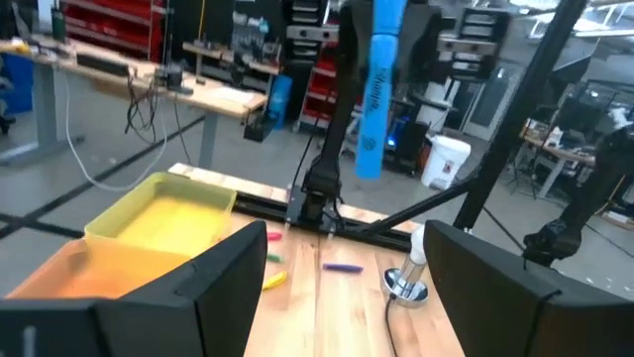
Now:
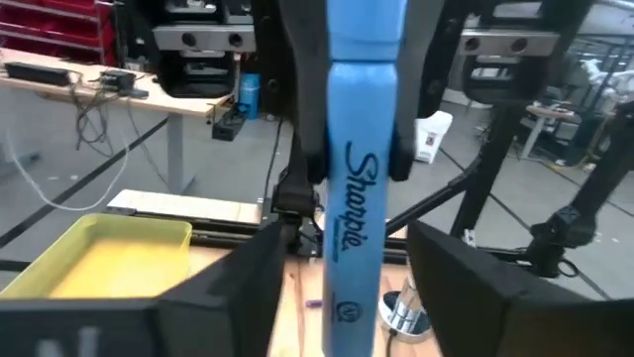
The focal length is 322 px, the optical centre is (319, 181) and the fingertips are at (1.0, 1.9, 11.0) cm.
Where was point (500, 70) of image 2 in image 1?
[469, 64]
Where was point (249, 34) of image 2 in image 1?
[334, 32]
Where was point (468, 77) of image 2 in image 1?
[451, 67]
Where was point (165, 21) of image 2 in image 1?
[292, 23]
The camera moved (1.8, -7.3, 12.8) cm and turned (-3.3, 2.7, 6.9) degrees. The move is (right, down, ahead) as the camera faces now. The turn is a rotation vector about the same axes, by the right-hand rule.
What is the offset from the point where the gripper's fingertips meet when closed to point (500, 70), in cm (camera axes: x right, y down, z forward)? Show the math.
Same point in image 1: (469, 64)
Lens distortion: small
Without the rotation = (469, 64) rotated by (3.3, -2.7, -6.9) degrees = (438, 29)
Shift in x = 438 − 500 = -62 px
Pixels from centre = 438 − 319 = 119 px
Depth = (focal length × move right − pixels from centre × move ahead) / shift = (322 × 1.8 − 119 × 12.8) / (-62) = (579.6 − 1523.2) / (-62) = -943.6 / (-62) = 15.2 cm
Right of the camera = (x − centre x) × depth / focal length = (500 − 319) × 15.2 / 322 = 8.5 cm
Down from the camera = (y − centre y) × depth / focal length = (70 − 181) × 15.2 / 322 = -5.2 cm
Offset = (right, down, depth) − fingertips = (8.5, -5.2, 15.2) − (1.0, 1.9, 11.0) = (7.5, -7.1, 4.2) cm
Between the fingers? no
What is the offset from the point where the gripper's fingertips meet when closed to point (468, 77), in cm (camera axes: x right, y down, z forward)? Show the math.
Same point in image 1: (451, 67)
Lens distortion: small
Without the rotation = (451, 67) rotated by (3.3, -2.7, -6.9) degrees = (421, 33)
Shift in x = 421 − 468 = -47 px
Pixels from centre = 421 − 319 = 102 px
Depth = (focal length × move right − pixels from centre × move ahead) / shift = (322 × 1.8 − 102 × 12.8) / (-47) = (579.6 − 1305.6) / (-47) = -726 / (-47) = 15.4 cm
Right of the camera = (x − centre x) × depth / focal length = (468 − 319) × 15.4 / 322 = 7.1 cm
Down from the camera = (y − centre y) × depth / focal length = (77 − 181) × 15.4 / 322 = -5.0 cm
Offset = (right, down, depth) − fingertips = (7.1, -5.0, 15.4) − (1.0, 1.9, 11.0) = (6.1, -6.9, 4.4) cm
Between the fingers? no
